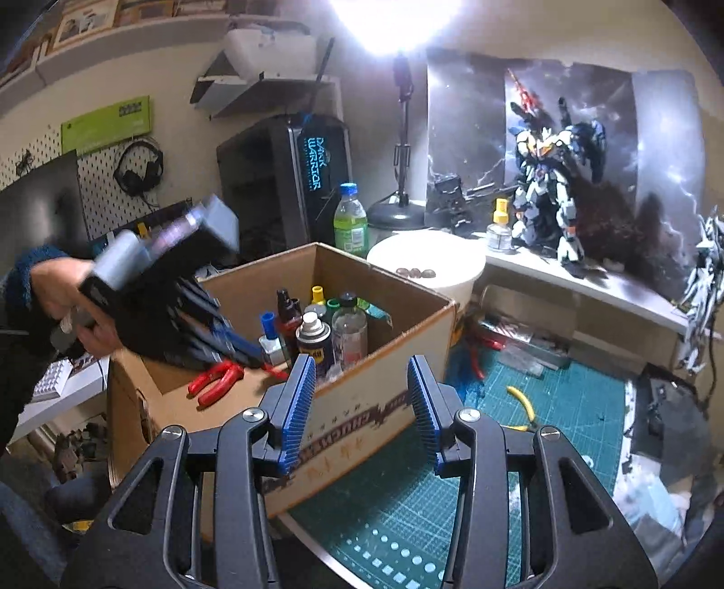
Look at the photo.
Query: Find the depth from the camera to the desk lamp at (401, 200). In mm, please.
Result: From the viewpoint of this photo, the desk lamp at (401, 200) is 584 mm away.
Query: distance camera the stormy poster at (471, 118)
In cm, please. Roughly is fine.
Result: In camera coordinates, the stormy poster at (471, 118) has a depth of 43 cm.
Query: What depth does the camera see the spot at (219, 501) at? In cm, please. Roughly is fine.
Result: The spot at (219, 501) has a depth from the camera of 4 cm.
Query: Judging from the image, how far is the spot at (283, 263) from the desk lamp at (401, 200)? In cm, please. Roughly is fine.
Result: Measured point to point, the spot at (283, 263) and the desk lamp at (401, 200) are 31 cm apart.
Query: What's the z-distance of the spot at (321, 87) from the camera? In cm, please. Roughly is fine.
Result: Seen from the camera, the spot at (321, 87) lies at a depth of 62 cm.
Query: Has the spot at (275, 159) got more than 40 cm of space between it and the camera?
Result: Yes
